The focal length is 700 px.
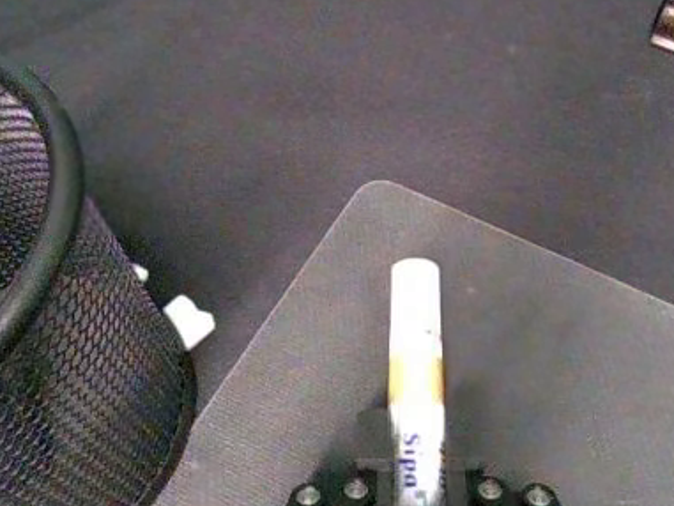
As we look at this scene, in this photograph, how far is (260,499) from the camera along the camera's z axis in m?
0.183

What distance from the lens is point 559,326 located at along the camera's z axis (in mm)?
205

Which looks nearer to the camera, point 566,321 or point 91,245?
point 91,245

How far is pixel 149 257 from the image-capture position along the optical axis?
0.223 meters

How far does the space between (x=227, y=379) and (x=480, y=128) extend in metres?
0.124

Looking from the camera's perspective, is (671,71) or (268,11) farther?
(268,11)

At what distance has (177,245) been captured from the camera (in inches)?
8.87

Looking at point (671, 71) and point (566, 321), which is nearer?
point (566, 321)

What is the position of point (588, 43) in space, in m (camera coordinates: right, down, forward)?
(0.101, -0.084, 0.269)

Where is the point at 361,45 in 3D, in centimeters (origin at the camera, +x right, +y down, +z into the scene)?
(1.0, -8.3, 27.2)

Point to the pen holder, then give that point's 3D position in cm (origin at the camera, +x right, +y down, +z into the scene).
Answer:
(36, 455), at (-5.5, 3.7, 13.3)

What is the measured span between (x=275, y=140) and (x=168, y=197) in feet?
0.137

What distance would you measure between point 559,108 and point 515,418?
12.1 cm

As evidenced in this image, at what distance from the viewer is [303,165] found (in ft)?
0.790

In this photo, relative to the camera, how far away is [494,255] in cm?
21.8

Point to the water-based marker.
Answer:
(411, 337)

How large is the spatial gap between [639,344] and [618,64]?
120 millimetres

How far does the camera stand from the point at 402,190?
0.765 feet

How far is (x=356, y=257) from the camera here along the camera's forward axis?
22.0cm
